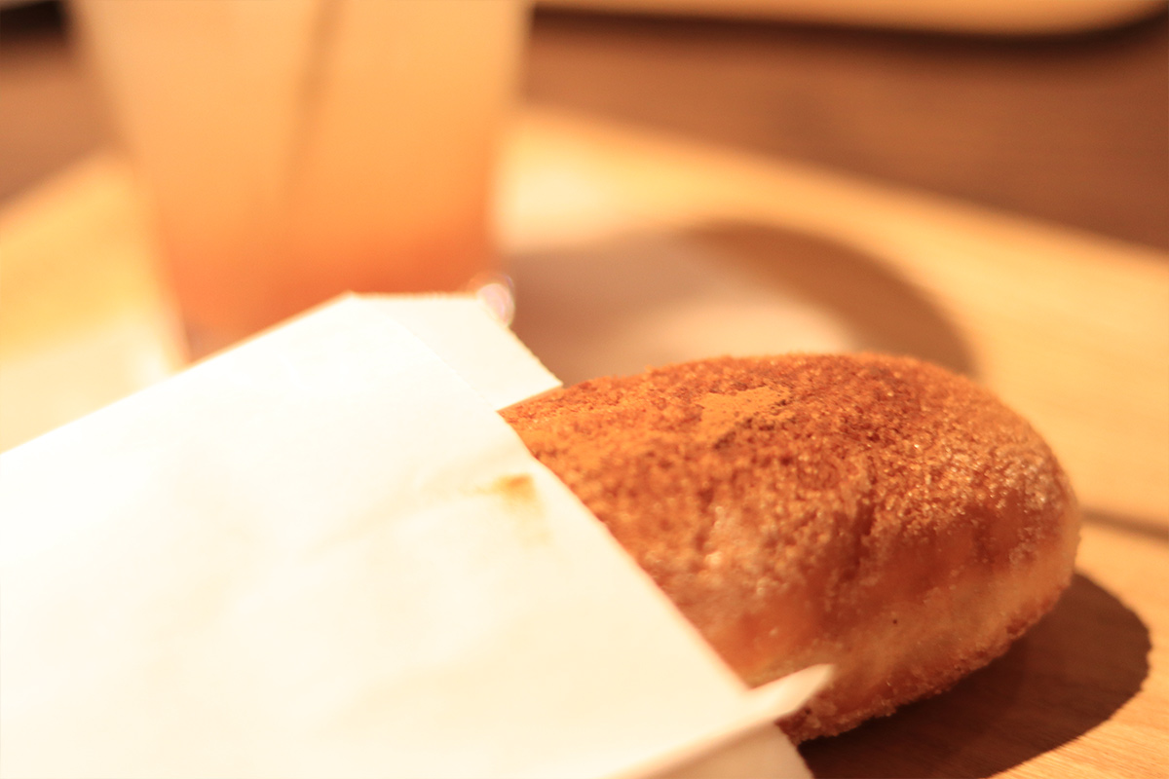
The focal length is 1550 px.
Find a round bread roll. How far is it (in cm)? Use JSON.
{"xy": [820, 513], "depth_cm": 20.8}
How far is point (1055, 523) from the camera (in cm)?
22.3
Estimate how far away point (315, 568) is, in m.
0.198
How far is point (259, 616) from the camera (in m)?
0.196
